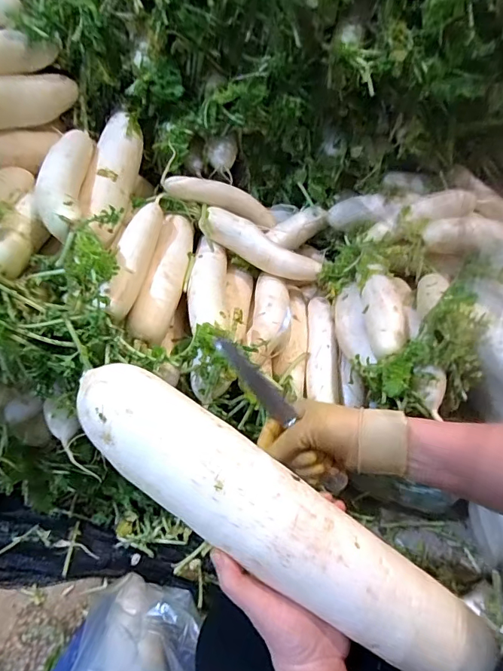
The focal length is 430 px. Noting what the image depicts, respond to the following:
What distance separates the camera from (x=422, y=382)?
0.64 m

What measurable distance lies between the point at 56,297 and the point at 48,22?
1.486 feet

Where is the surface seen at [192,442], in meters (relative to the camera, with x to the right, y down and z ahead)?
(-0.044, 0.079, 0.315)

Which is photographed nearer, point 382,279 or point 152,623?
point 152,623

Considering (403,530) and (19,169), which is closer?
(19,169)

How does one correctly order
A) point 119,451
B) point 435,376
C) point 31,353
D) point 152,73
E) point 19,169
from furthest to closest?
point 152,73 > point 19,169 > point 435,376 > point 31,353 > point 119,451

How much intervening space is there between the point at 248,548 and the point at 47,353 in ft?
1.36

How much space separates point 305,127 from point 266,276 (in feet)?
1.02

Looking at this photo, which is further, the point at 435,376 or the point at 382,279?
the point at 382,279

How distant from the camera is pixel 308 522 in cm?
31.5

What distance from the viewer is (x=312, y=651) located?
31.3cm

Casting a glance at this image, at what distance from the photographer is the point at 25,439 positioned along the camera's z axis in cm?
79.7

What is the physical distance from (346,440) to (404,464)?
0.198 ft

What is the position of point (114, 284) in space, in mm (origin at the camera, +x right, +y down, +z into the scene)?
(-201, -74, 625)

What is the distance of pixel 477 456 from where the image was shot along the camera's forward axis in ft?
1.30

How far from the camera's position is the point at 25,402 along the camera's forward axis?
2.390 ft

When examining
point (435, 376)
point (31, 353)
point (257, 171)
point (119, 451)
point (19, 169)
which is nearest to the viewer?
point (119, 451)

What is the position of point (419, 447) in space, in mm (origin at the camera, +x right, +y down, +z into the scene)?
(159, 106, 403)

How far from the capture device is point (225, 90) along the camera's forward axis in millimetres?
801

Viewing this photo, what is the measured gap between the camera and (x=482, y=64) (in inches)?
30.11

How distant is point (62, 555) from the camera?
0.83 metres

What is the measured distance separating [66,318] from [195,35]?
563 millimetres

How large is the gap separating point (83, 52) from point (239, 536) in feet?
2.76
